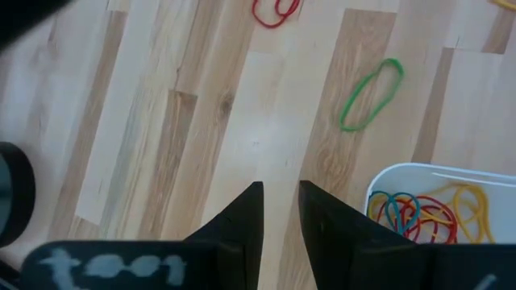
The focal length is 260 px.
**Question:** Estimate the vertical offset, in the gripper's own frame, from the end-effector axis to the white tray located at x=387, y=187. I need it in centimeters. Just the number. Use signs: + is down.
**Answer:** 5.5

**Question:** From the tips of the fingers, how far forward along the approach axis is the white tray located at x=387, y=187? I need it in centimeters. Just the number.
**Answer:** 10.6

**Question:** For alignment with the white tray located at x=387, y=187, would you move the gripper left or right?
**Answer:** right

